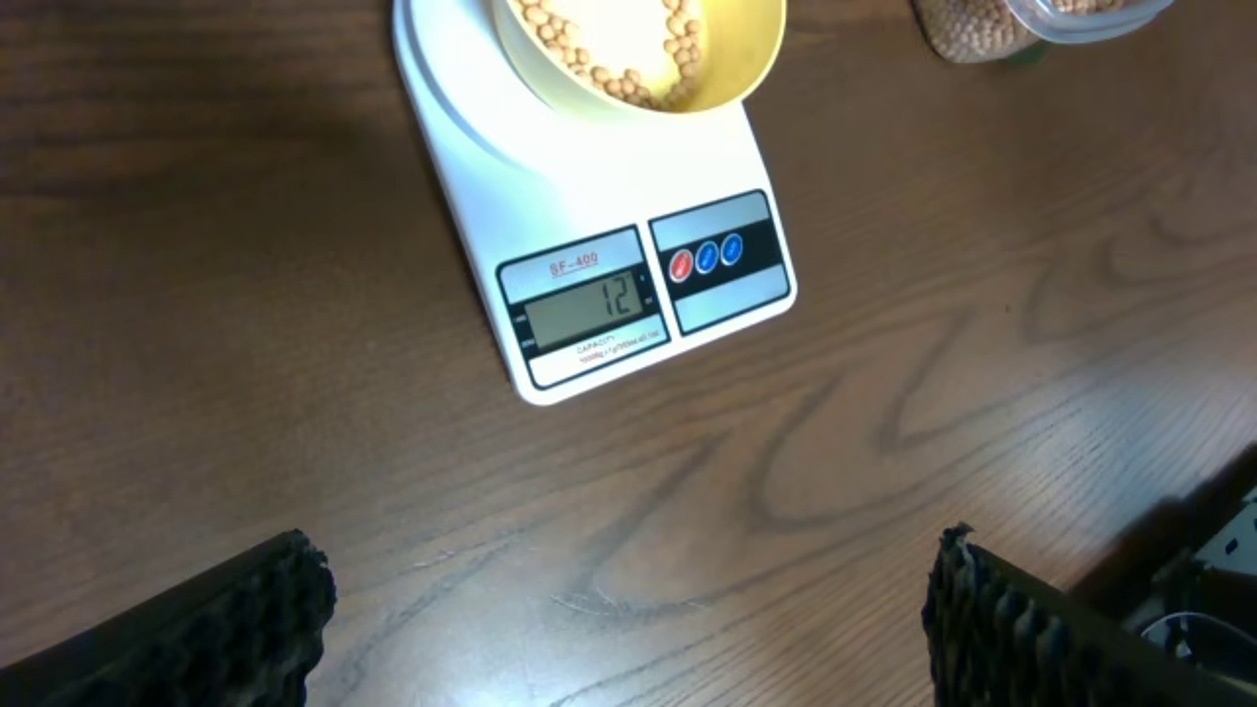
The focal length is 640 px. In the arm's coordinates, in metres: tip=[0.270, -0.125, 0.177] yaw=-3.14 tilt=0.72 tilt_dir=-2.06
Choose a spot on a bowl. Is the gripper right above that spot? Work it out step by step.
Bowl: pixel (749, 57)
Where the gripper would land: (459, 500)
Error right in the image ≈ 0.094 m
Error up in the image ≈ 0.180 m
Image right, in the arm's axes = (cos(yaw), sin(yaw)) = (cos(-3.14), sin(-3.14)) = (-1.000, -0.002)
Image up, in the arm's axes = (-sin(yaw), cos(yaw)) = (0.002, -1.000)
Move = error right × image right + error up × image up = 0.094 × (-1.000, -0.002) + 0.180 × (0.002, -1.000) = (-0.094, -0.180) m
Goal = tip + move = (0.270, -0.125) + (-0.094, -0.180) = (0.176, -0.305) m
Distance to move = √((-0.094)² + (-0.180)²) = 0.203 m
Lined up (within 0.02 m)? 0.203 ≥ 0.02, so no
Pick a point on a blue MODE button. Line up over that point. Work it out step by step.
Blue MODE button: pixel (731, 248)
Where the gripper would land: (459, 500)
Error right in the image ≈ 0.118 m
Error up in the image ≈ 0.119 m
Image right, in the arm's axes = (cos(yaw), sin(yaw)) = (cos(-3.14), sin(-3.14)) = (-1.000, -0.002)
Image up, in the arm's axes = (-sin(yaw), cos(yaw)) = (0.002, -1.000)
Move = error right × image right + error up × image up = 0.118 × (-1.000, -0.002) + 0.119 × (0.002, -1.000) = (-0.118, -0.119) m
Goal = tip + move = (0.270, -0.125) + (-0.118, -0.119) = (0.152, -0.244) m
Distance to move = √((-0.118)² + (-0.119)²) = 0.168 m
Lined up to begin with (within 0.02 m)? 0.168 ≥ 0.02, so no
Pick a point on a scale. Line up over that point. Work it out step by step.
Scale: pixel (617, 218)
Where the gripper would land: (459, 500)
Error right in the image ≈ 0.058 m
Error up in the image ≈ 0.123 m
Image right, in the arm's axes = (cos(yaw), sin(yaw)) = (cos(-3.14), sin(-3.14)) = (-1.000, -0.002)
Image up, in the arm's axes = (-sin(yaw), cos(yaw)) = (0.002, -1.000)
Move = error right × image right + error up × image up = 0.058 × (-1.000, -0.002) + 0.123 × (0.002, -1.000) = (-0.058, -0.123) m
Goal = tip + move = (0.270, -0.125) + (-0.058, -0.123) = (0.212, -0.248) m
Distance to move = √((-0.058)² + (-0.123)²) = 0.136 m
Lined up to begin with (within 0.02 m)? 0.136 ≥ 0.02, so no
